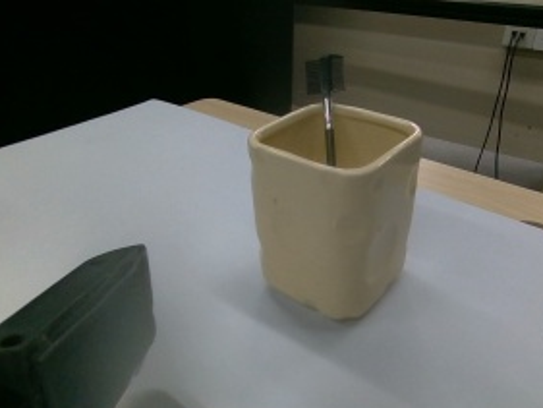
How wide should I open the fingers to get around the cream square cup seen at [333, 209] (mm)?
Around 92 millimeters.
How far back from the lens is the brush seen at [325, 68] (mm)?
Around 269 millimeters.
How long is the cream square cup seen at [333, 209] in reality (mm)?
Around 137 millimeters.
